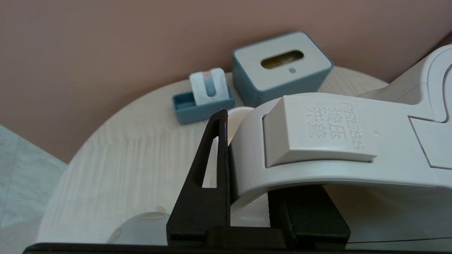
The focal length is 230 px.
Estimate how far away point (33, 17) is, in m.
0.356
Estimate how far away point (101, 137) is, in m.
0.462
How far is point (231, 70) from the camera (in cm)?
57.2
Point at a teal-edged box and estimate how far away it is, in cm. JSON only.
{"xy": [281, 65], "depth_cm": 47.0}
